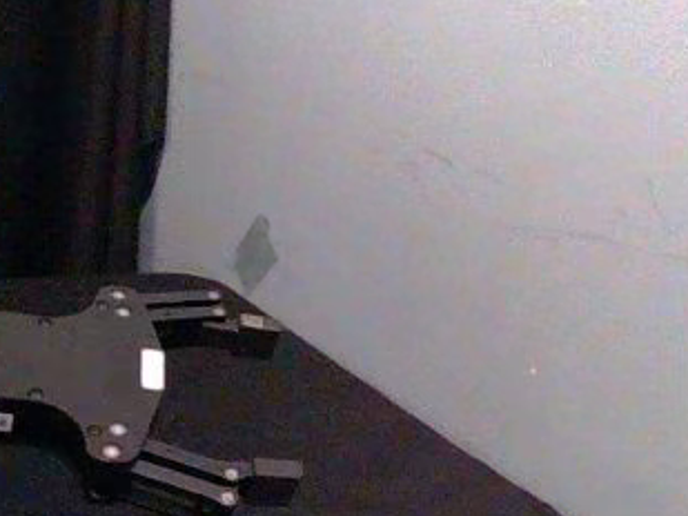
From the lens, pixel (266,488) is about 30.3 cm away.
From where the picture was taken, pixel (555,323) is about 52.8 cm away.
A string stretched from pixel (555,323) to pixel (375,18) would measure 26.7 cm.
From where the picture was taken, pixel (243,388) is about 63.1 cm away.
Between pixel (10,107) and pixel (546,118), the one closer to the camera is pixel (546,118).
